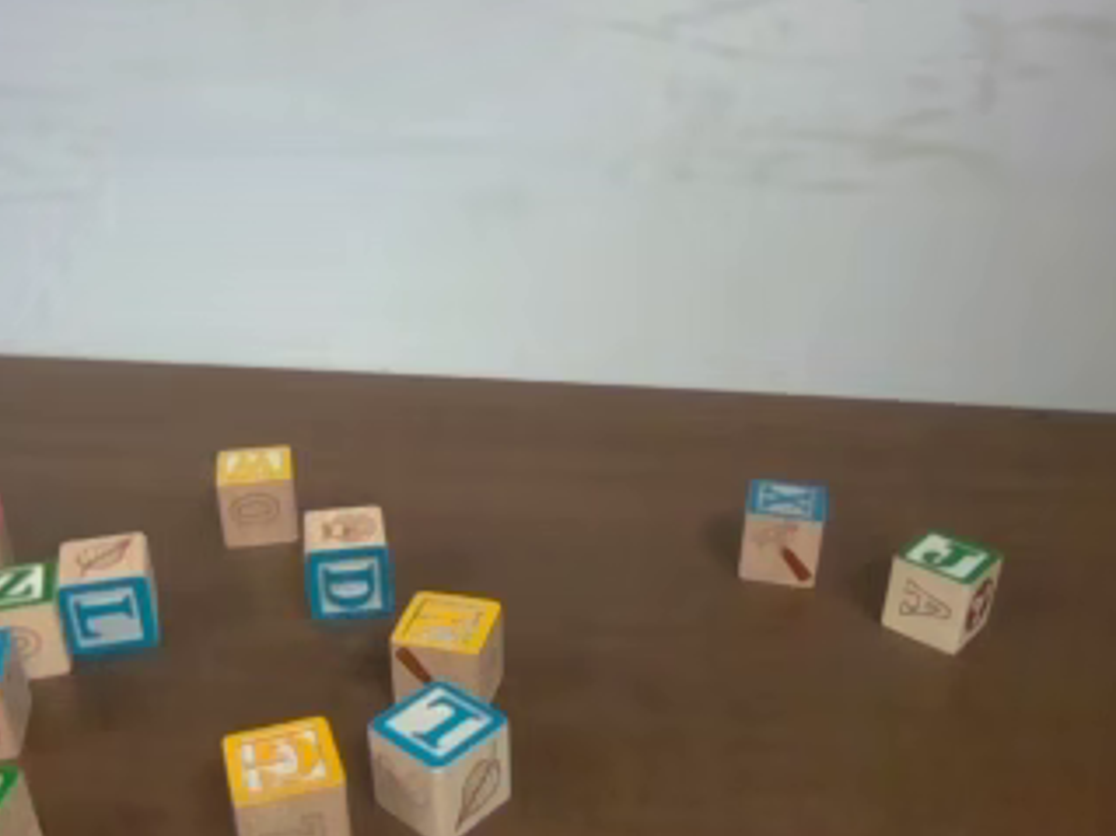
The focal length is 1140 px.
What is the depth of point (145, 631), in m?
0.41
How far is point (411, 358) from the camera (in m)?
0.64
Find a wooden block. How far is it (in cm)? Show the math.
Position in the image: (278, 760)
Opposite edges: (236, 810), (346, 788)
Apparent size = √((346 - 236)² + (810 - 788)²) = 112 px
Actual size ≈ 3.0 cm
Distance = focal length × actual size / apparent size = 1140 × 3.0 / 112 = 30.5 cm
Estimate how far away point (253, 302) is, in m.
0.63
